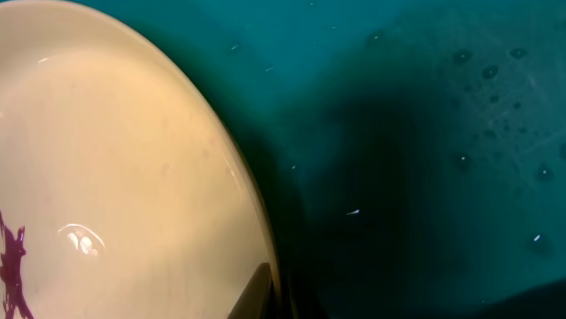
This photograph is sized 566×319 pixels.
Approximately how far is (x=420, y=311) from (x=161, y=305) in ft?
0.27

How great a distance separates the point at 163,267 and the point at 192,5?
0.09 metres

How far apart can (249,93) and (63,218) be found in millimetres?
91

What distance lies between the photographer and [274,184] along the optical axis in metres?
0.10

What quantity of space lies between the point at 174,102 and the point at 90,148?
0.04 metres

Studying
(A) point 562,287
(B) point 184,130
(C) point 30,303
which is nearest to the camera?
(A) point 562,287

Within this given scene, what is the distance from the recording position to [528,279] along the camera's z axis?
8.1cm

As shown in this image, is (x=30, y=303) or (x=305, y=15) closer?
(x=305, y=15)

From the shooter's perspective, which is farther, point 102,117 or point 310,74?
point 102,117

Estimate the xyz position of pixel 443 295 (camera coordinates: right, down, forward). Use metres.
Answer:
(0.043, 0.037, 0.088)

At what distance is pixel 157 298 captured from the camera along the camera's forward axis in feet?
0.36

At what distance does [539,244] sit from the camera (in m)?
0.08

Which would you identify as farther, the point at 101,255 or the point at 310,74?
the point at 101,255

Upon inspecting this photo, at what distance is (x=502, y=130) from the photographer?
0.08 metres

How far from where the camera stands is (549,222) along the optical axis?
7.9cm

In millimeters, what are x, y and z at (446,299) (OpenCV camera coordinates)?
(44, 38, 88)

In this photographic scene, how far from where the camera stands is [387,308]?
93mm

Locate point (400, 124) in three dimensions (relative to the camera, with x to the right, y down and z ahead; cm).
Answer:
(3.2, -0.9, 8.8)

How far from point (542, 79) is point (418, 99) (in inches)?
1.10

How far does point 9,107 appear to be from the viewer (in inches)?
5.20

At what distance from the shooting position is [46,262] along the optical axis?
0.426ft

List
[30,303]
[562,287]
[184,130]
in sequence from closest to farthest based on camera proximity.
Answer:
[562,287]
[184,130]
[30,303]

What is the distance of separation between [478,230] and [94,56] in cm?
13.6
